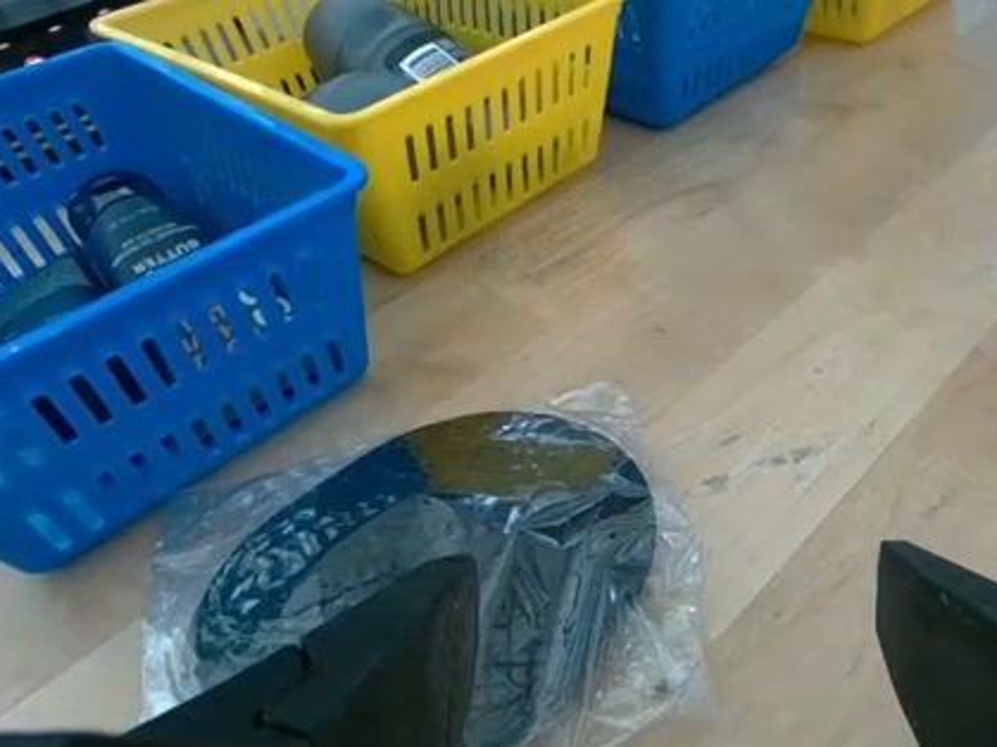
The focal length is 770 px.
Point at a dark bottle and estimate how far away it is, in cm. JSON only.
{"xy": [136, 236], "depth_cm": 21.8}
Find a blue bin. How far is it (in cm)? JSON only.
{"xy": [27, 448], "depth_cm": 14.7}
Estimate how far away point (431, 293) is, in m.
0.23
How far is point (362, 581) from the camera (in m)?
0.15
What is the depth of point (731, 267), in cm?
22.2
